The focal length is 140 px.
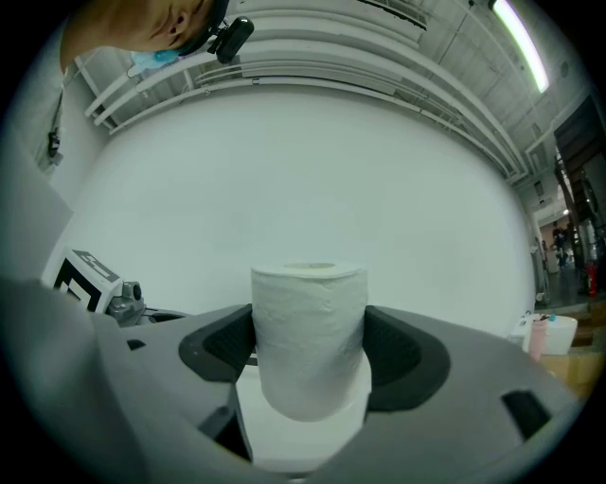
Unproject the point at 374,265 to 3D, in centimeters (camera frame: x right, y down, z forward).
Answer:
(23.1, 8.8, 44.2)

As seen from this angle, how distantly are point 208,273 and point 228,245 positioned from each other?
4.62 inches

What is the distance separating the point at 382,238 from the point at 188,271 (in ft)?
2.177

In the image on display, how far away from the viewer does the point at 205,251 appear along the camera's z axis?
1.335 feet

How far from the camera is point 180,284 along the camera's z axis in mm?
384

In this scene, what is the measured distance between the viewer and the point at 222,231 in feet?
1.362

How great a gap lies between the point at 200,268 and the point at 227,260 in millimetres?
107

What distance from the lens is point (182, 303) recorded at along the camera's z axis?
366 mm

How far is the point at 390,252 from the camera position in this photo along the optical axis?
0.450 m

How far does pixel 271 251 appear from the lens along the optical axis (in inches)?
16.52

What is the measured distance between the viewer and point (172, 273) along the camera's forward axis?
0.390 meters

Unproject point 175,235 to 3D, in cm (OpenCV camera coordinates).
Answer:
(-45.2, -0.9, 40.0)

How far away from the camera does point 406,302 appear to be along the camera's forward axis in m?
0.434

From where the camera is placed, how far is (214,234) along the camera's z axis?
1.351 ft

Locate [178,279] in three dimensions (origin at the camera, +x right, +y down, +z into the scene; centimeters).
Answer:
(-43.4, 14.1, 38.8)
